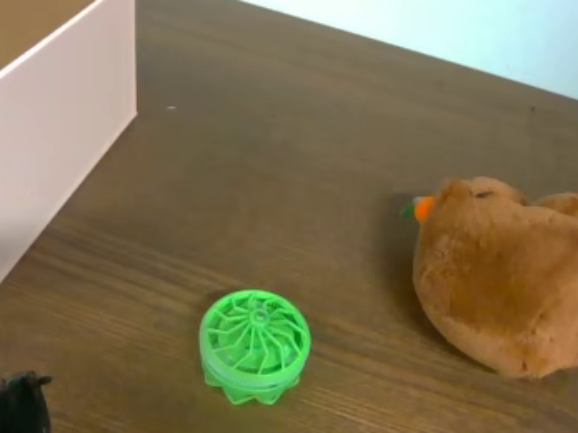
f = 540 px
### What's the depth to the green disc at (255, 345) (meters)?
0.247 m

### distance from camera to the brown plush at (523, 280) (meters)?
0.249 m

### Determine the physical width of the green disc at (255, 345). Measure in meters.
0.051 m

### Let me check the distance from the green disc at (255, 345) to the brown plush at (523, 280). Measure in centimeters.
12.7 cm

